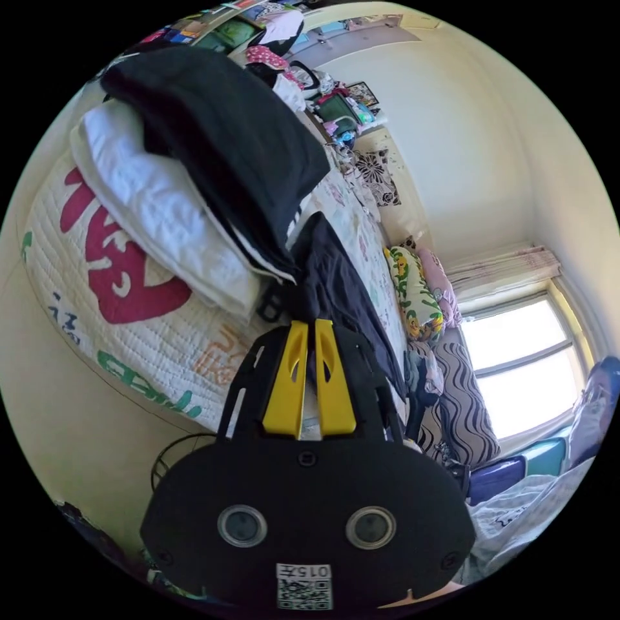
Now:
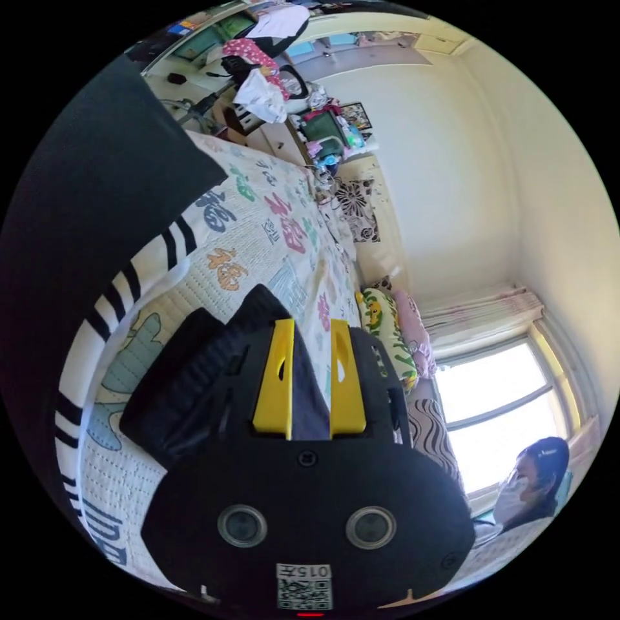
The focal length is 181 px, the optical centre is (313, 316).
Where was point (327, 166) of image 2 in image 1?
[345, 142]
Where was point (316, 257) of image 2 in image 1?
[351, 212]
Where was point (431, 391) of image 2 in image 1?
[458, 337]
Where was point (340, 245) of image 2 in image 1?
[366, 208]
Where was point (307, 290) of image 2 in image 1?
[351, 229]
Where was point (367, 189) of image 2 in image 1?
[383, 158]
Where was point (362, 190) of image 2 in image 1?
[379, 159]
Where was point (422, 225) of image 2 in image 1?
[438, 187]
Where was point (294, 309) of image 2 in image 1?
[346, 236]
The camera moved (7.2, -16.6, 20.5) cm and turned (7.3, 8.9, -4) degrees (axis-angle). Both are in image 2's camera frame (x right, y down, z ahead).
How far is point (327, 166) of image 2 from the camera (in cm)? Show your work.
Same point in image 1: (345, 142)
Lens distortion: too large to triangulate
Depth by eye ≈ 111.3 cm
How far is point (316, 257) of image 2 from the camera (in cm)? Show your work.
Same point in image 1: (351, 212)
Lens distortion: too large to triangulate
Depth by eye ≈ 61.0 cm
